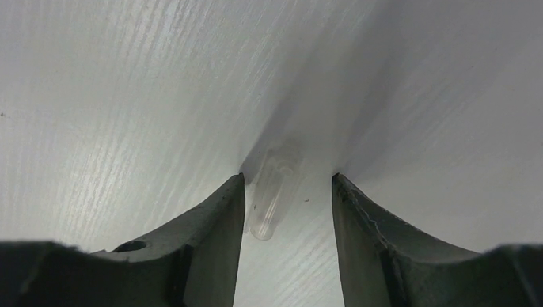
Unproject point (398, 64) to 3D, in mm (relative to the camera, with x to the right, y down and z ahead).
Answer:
(46, -32, 119)

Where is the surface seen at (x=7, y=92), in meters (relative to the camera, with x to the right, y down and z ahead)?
(-0.104, -0.024, 0.139)

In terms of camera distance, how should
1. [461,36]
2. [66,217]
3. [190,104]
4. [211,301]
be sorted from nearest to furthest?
[211,301] < [461,36] < [190,104] < [66,217]

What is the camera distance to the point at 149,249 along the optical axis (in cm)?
7.2

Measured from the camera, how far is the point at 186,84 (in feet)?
0.43

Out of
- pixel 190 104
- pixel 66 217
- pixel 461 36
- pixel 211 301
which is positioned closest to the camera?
pixel 211 301

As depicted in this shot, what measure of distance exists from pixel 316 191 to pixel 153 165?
0.240 feet

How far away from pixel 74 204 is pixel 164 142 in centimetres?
6.3

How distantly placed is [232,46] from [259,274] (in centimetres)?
12.6

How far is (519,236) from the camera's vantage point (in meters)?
0.16

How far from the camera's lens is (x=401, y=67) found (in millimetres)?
120

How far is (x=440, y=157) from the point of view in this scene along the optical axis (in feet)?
0.46

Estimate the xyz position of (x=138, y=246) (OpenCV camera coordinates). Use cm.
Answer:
(-2.9, 2.0, 7.7)

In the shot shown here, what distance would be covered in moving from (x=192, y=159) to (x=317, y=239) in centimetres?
7.3

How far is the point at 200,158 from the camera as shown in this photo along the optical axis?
0.15 m

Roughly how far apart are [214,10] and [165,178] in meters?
0.08

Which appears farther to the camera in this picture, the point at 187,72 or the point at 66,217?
the point at 66,217

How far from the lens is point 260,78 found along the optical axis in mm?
127

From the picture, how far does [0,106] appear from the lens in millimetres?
143

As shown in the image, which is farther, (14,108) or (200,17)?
(14,108)

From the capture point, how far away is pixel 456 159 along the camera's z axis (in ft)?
0.46

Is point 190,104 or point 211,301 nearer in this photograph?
point 211,301

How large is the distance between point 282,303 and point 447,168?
0.12m
